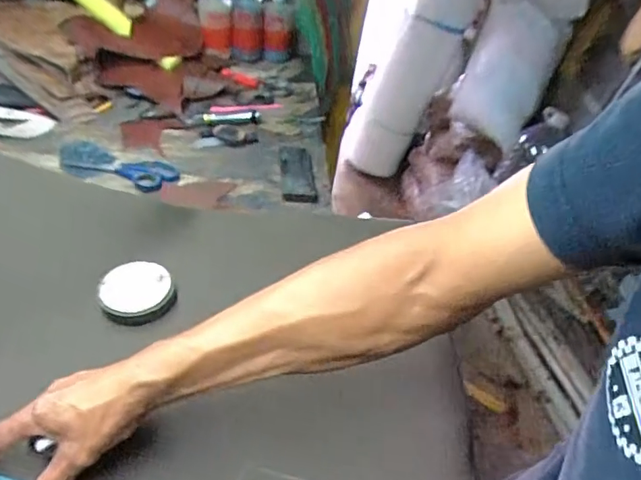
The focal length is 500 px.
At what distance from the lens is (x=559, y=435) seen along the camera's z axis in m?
1.593

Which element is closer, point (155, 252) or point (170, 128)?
point (155, 252)

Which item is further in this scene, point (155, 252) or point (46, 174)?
point (155, 252)

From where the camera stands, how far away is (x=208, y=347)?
369 millimetres

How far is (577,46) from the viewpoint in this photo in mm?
1739

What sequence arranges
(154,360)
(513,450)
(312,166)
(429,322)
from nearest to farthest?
1. (429,322)
2. (154,360)
3. (312,166)
4. (513,450)

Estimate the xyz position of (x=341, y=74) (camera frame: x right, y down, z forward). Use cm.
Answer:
(5.2, -41.7, 126.3)

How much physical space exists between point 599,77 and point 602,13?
13.00 inches

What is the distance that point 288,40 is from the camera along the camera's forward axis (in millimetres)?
1195

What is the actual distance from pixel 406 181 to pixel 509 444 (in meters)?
1.161

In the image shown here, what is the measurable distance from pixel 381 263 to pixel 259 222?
39.0 cm

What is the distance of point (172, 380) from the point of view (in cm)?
37.2

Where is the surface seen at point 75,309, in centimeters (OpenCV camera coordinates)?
(-32.9, 9.4, 67.6)

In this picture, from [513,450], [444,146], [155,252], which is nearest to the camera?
[155,252]

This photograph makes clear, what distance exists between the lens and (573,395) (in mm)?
1622

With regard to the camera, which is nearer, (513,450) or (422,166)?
(513,450)

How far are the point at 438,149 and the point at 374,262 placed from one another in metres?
1.898

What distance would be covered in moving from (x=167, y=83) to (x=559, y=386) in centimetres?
146.8

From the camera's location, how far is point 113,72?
0.989 m

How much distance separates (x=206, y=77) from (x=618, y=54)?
56.52 inches

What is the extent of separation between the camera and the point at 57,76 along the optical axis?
35.31 inches

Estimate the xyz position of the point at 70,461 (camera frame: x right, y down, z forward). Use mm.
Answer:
(-187, 166, 377)

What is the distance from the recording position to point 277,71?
1.172 m
